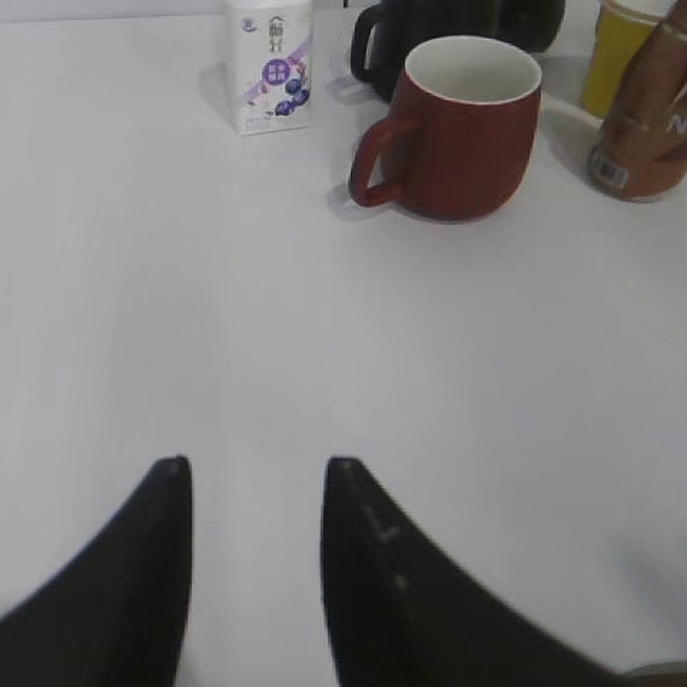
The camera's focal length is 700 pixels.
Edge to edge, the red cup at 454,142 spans 85 millimetres.
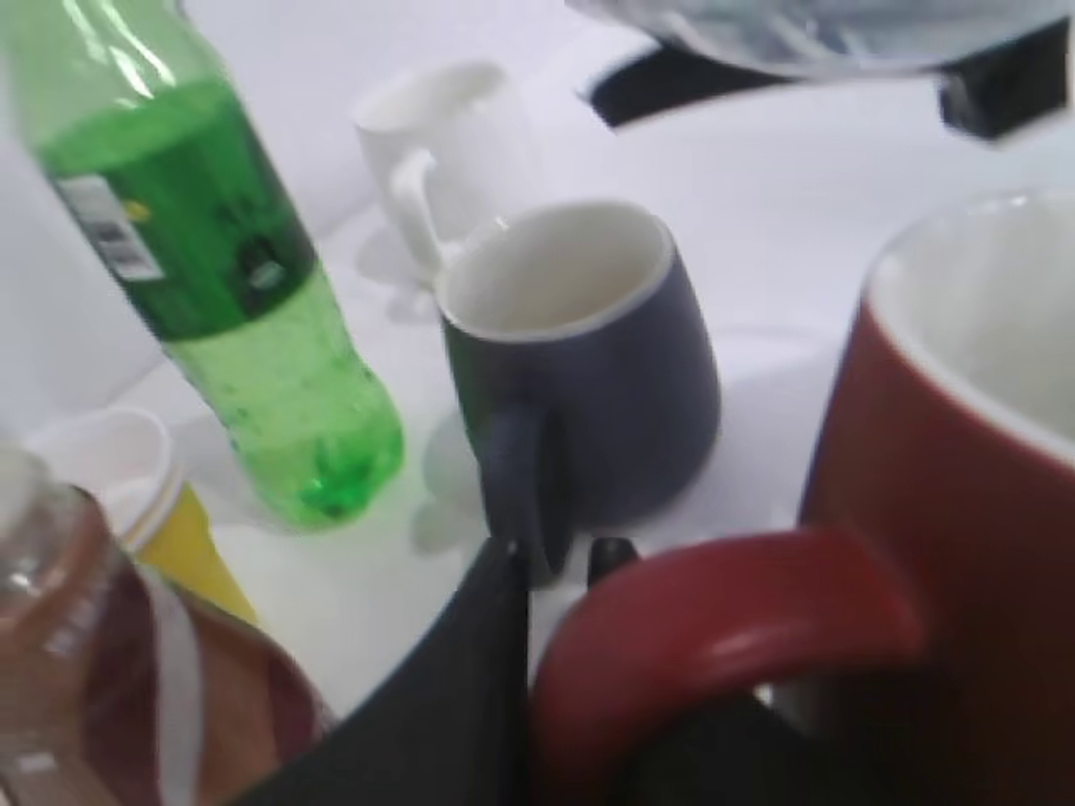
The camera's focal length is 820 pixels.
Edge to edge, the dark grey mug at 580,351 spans 84 millimetres.
